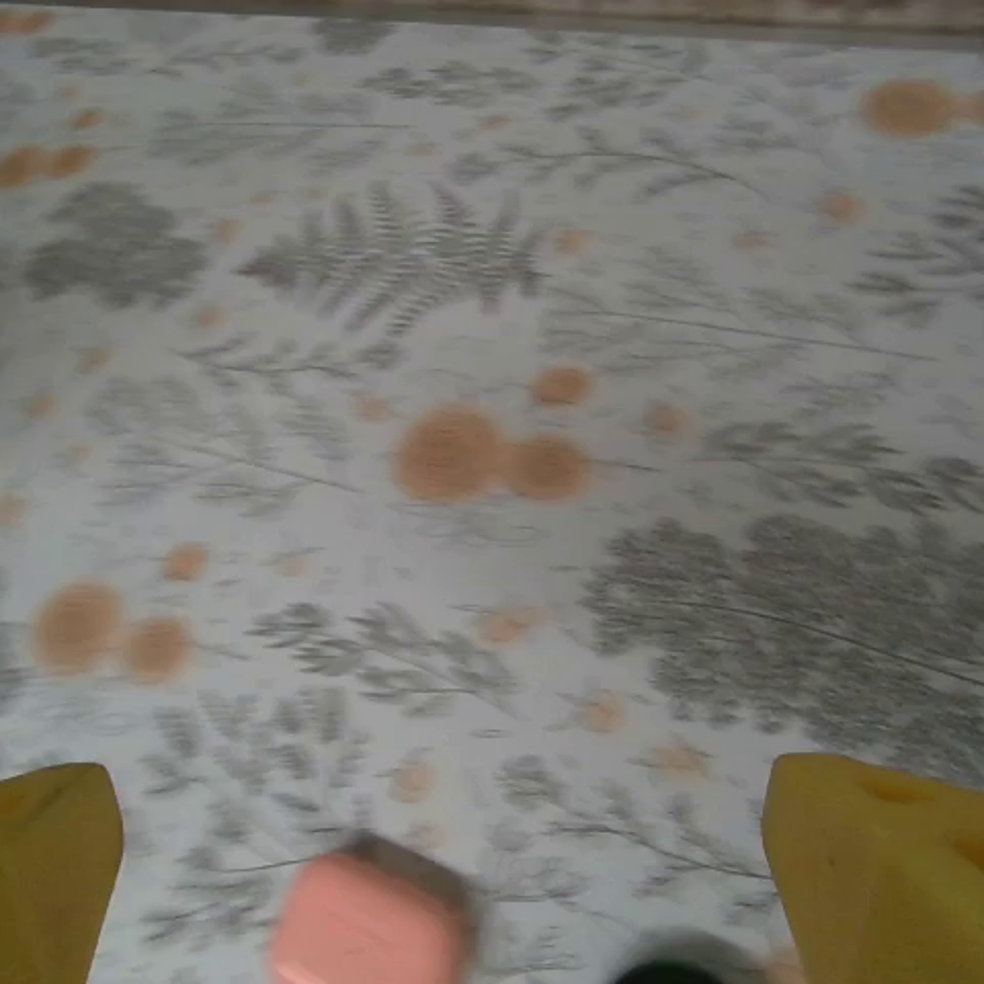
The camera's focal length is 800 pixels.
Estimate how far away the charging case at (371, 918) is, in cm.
25.2
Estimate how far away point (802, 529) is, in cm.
28.7
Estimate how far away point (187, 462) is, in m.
0.363
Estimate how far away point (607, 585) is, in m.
0.294
